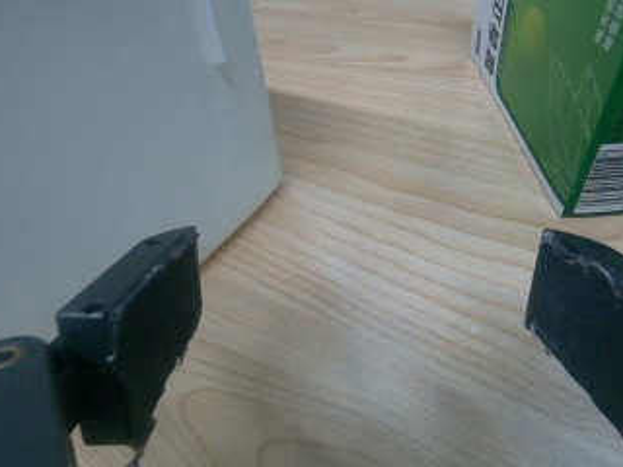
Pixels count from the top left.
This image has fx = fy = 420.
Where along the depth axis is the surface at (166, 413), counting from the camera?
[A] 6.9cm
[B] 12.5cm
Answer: B
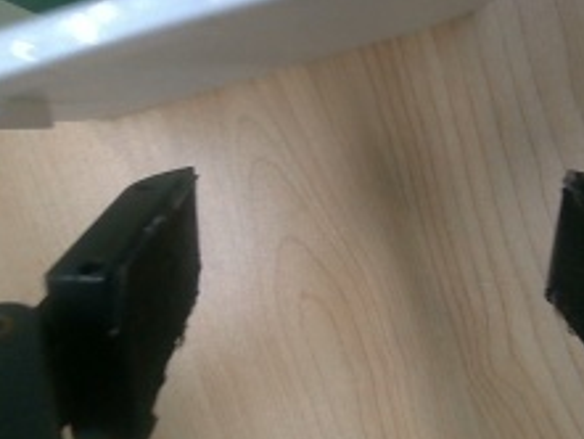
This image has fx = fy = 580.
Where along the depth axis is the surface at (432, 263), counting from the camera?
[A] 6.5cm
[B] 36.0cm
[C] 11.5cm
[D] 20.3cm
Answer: D
